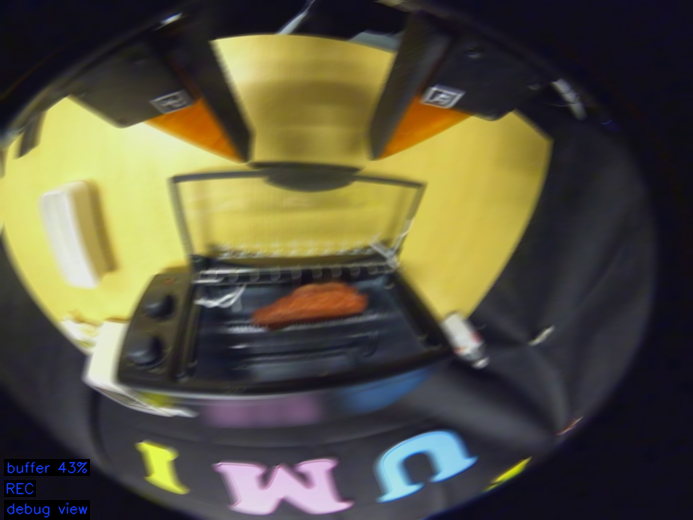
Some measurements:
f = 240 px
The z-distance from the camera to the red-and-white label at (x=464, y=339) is 49.1cm.
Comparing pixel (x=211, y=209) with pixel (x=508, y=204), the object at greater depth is pixel (x=508, y=204).
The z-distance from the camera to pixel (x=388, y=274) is 30.8cm.
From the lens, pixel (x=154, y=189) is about 17.1cm away.
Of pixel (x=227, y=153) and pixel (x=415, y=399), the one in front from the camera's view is pixel (x=227, y=153).
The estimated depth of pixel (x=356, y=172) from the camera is 24.6cm.
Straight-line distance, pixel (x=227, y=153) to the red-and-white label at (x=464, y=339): 59.6cm.
